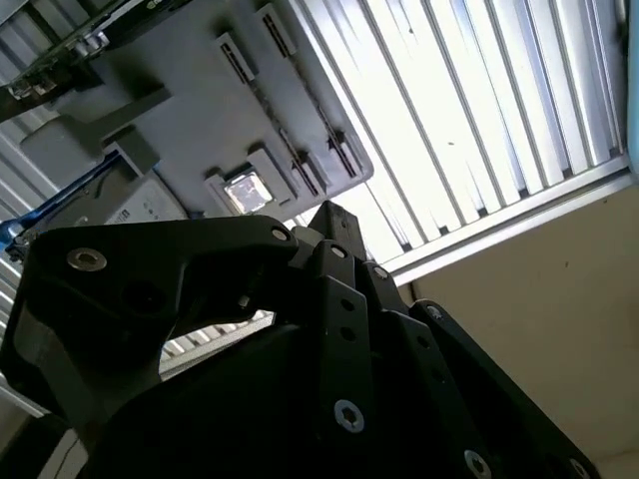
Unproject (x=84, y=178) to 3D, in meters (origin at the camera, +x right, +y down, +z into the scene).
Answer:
(-0.165, -0.043, 0.277)

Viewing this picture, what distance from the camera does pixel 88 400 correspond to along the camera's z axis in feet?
0.210

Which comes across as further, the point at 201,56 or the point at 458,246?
the point at 458,246

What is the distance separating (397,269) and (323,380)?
361 millimetres

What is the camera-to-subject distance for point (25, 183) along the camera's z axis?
1.210 ft

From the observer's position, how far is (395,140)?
342 mm

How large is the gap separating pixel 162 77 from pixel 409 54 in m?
0.195

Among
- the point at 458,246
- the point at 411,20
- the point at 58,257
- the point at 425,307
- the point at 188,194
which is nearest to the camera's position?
the point at 58,257

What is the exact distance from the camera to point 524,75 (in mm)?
313

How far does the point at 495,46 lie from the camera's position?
0.302 meters

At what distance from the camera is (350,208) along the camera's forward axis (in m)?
0.377

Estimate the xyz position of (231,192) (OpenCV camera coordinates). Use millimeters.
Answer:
(-77, -41, 350)

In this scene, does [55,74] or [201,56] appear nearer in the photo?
[55,74]

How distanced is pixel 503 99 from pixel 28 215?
0.350 m

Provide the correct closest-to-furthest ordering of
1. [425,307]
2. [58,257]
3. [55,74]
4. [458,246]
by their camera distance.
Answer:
[58,257] < [425,307] < [55,74] < [458,246]

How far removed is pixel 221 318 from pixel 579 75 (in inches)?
13.83

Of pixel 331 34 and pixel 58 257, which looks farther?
pixel 331 34

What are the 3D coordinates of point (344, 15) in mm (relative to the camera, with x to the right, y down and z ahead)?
(20, -167, 293)

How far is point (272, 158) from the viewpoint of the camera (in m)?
0.338

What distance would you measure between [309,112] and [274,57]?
49 millimetres

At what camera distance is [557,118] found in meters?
0.331

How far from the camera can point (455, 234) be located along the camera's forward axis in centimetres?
39.0

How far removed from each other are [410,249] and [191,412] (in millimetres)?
361
